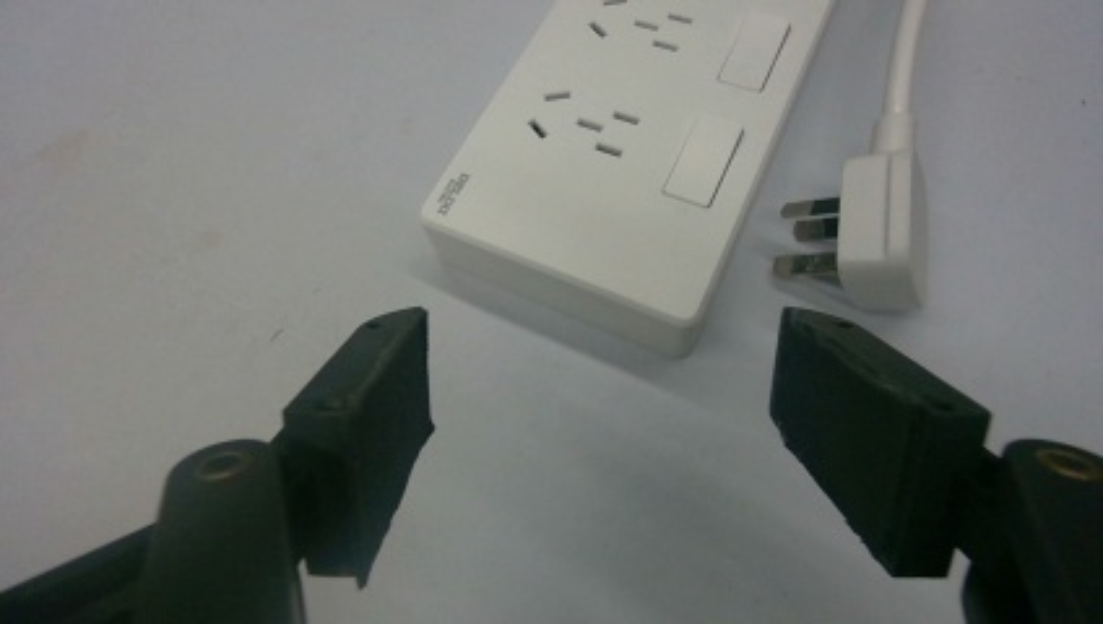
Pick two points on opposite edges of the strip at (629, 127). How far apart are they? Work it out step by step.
True size ≈ 8.5 cm
Opposite edges: (507, 77), (757, 181)
Size in pixels = √((757 − 507)² + (181 − 77)²) = 271 px
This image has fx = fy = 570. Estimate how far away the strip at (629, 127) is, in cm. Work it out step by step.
Depth = focal length × true size / size in pixels = 570 × 8.5 / 271 = 17.9 cm
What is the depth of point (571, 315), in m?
0.172
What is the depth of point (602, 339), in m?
0.169
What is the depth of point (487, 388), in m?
0.167
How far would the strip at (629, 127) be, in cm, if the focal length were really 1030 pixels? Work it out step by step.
Depth = focal length × true size / size in pixels = 1030 × 8.5 / 271 = 32.3 cm
